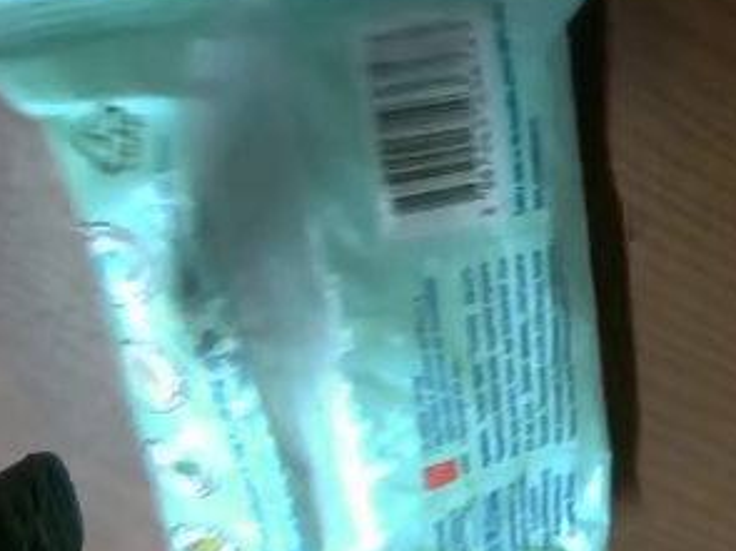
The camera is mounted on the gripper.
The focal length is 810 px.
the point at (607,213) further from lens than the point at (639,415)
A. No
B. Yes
A. No
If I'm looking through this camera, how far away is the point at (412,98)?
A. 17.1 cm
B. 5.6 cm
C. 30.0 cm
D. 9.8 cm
D. 9.8 cm
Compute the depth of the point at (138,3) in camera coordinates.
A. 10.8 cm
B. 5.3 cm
A. 10.8 cm
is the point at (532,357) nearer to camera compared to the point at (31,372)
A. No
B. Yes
B. Yes
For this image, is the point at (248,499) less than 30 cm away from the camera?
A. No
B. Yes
B. Yes
